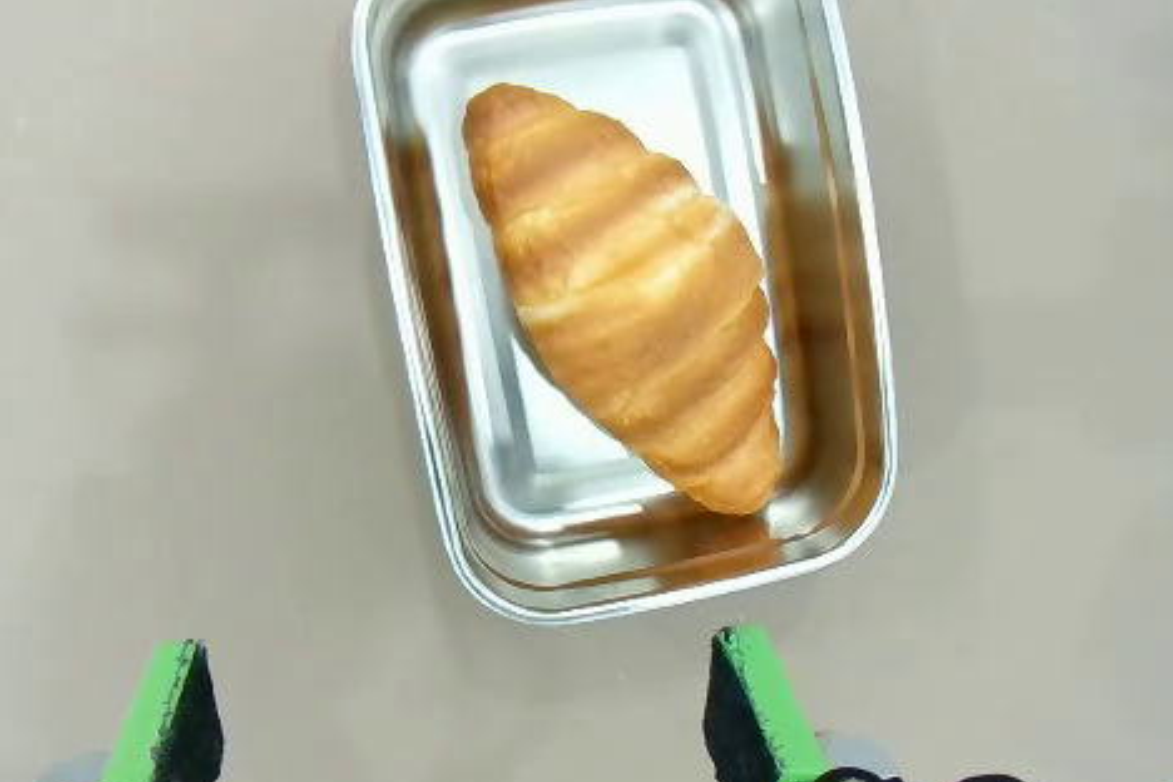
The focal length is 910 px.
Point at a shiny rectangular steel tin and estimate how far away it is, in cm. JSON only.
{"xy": [677, 21], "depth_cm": 26.8}
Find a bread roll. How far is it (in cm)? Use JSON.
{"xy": [632, 271], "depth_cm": 25.0}
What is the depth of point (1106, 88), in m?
0.28
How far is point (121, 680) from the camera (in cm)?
30.4
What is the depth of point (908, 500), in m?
0.30
